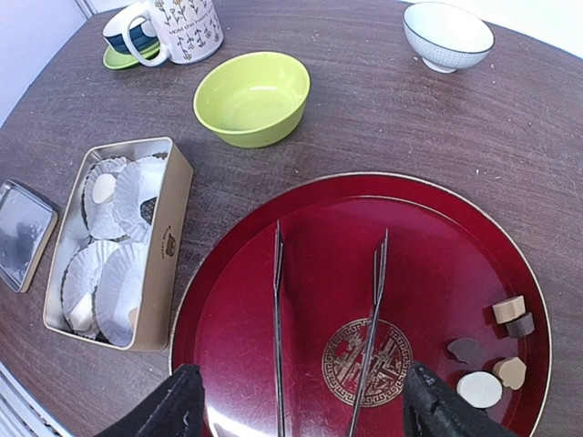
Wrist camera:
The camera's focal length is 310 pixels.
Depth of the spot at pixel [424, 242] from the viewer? 24.3 centimetres.
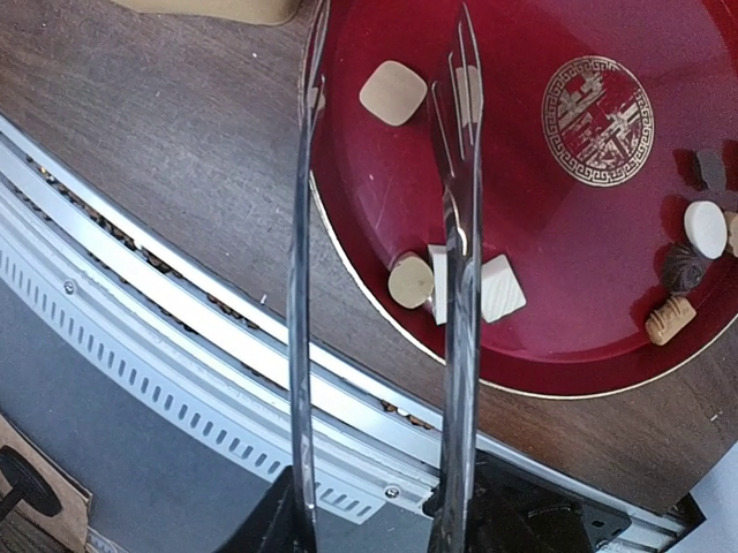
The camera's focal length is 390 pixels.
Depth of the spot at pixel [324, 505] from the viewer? 26.2 centimetres.
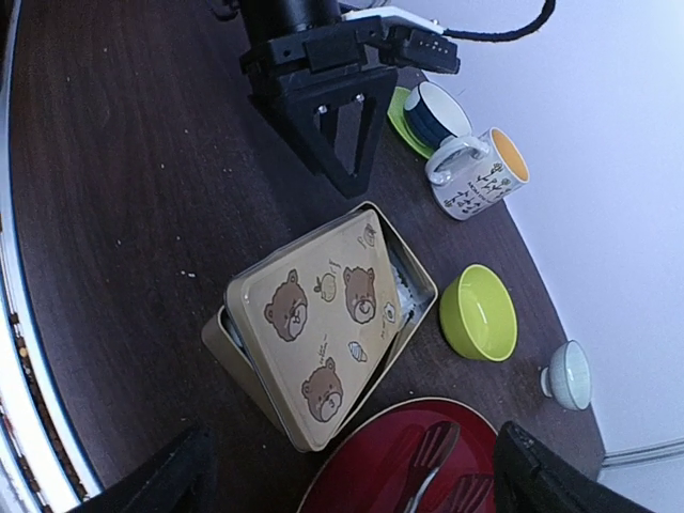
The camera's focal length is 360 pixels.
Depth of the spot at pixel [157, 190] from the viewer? 26.9 centimetres.
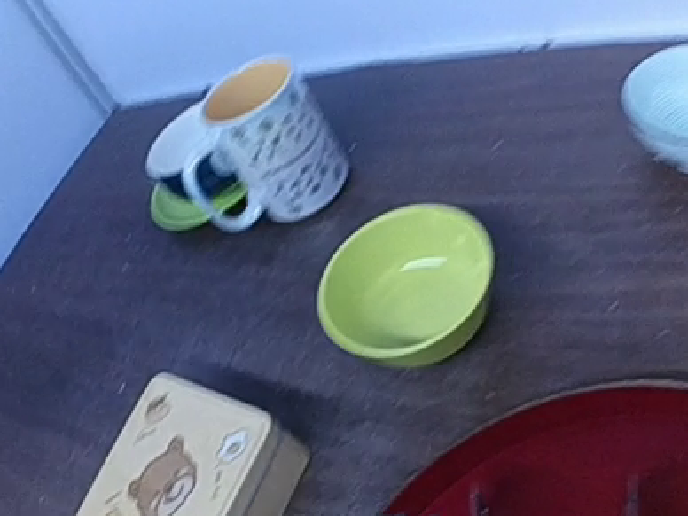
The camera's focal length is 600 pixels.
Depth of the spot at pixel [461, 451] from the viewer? 31.5 centimetres.
